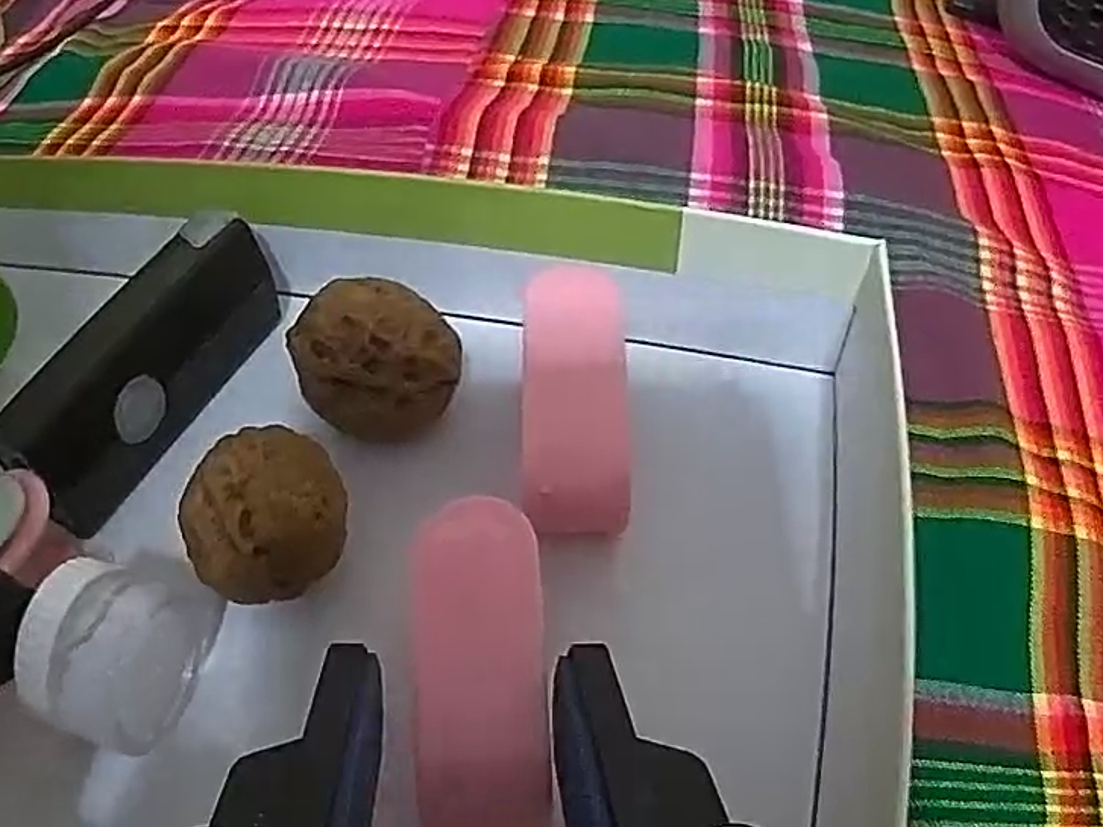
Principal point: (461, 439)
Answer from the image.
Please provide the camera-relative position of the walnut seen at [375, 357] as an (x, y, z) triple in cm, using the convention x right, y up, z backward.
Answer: [-1.4, 1.4, -15.7]
